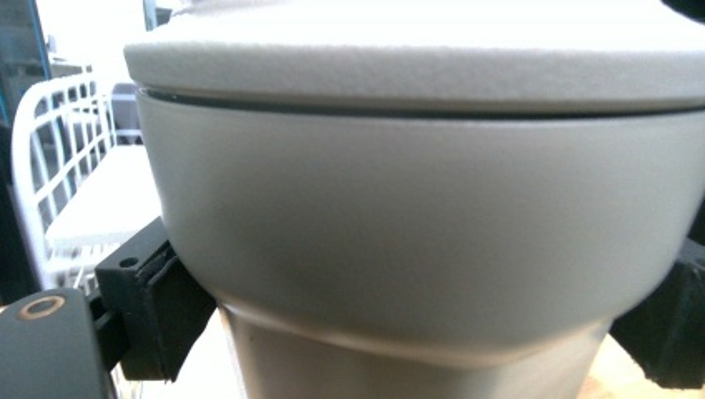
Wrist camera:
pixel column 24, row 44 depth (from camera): 4.3 ft.
